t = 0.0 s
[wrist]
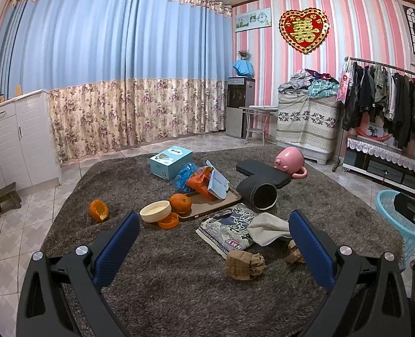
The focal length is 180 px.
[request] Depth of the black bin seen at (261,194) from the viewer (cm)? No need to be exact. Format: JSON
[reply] {"value_cm": 35}
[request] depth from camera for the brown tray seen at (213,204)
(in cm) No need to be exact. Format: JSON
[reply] {"value_cm": 38}
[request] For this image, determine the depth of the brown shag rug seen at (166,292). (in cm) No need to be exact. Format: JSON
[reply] {"value_cm": 19}
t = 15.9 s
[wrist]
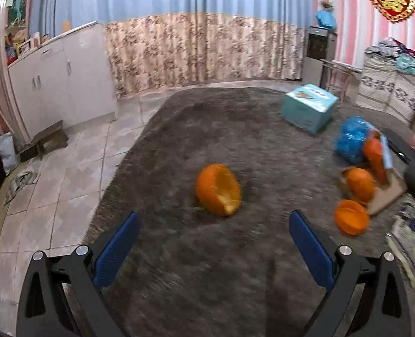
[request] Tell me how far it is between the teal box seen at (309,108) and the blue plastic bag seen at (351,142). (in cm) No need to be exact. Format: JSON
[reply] {"value_cm": 9}
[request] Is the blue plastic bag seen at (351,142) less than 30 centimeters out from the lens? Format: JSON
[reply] {"value": true}
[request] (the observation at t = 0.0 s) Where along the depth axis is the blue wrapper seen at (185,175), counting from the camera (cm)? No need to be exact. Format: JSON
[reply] {"value_cm": 41}
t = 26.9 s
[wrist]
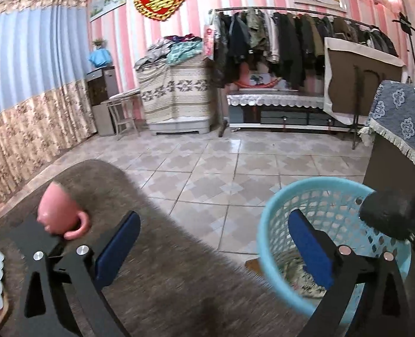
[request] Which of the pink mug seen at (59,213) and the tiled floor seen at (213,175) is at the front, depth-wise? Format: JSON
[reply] {"value": "pink mug"}
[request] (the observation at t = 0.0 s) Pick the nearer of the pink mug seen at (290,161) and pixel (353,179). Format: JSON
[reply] {"value": "pink mug seen at (290,161)"}
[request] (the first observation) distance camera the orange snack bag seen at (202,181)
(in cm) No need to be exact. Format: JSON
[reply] {"value_cm": 39}
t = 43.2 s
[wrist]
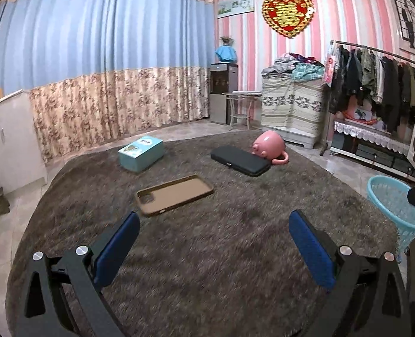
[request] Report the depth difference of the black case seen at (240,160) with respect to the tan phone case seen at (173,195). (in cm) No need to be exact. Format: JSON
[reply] {"value_cm": 10}
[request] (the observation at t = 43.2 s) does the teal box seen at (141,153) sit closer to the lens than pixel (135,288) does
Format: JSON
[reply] {"value": false}
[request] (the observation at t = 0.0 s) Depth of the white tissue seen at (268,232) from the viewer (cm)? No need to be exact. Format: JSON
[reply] {"value_cm": 27}
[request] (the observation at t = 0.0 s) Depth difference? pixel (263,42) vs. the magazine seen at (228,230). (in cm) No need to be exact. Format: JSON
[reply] {"value_cm": 214}
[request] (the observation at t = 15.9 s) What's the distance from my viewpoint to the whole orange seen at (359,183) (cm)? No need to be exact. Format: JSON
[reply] {"value_cm": 15}
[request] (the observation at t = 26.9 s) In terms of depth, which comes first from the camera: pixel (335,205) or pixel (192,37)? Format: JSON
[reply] {"value": "pixel (335,205)"}
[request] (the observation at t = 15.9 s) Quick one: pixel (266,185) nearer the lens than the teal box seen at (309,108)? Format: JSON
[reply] {"value": true}
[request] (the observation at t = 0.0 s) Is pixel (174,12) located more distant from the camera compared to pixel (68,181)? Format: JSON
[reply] {"value": true}
